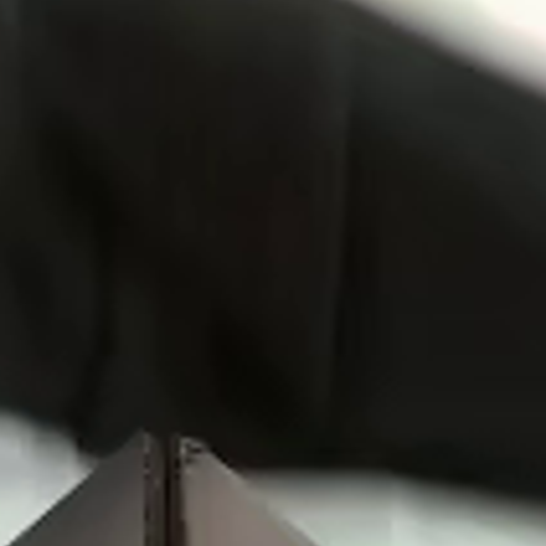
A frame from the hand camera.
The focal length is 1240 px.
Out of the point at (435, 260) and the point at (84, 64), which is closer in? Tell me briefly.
The point at (84, 64), I think.

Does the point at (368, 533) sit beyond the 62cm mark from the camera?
No.

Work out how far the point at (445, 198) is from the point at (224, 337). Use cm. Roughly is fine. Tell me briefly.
Straight line: 11cm.

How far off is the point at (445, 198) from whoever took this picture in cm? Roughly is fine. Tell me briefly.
Its depth is about 49cm.

